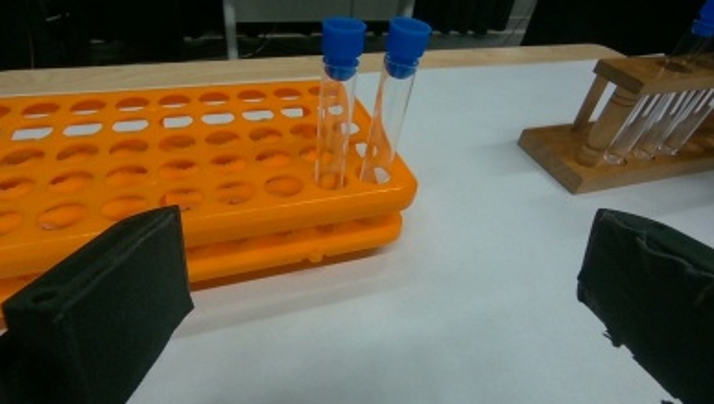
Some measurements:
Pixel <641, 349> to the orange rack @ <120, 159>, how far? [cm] Close to 20.5 cm.
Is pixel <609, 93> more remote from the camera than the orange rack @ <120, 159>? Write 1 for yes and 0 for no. 1
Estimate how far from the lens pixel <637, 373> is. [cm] It's roughly 18.8 cm from the lens.
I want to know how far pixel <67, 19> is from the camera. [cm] Around 144.1 cm.
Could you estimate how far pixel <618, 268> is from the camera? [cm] About 7.7 cm from the camera.
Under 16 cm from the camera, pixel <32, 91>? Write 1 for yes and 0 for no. 0
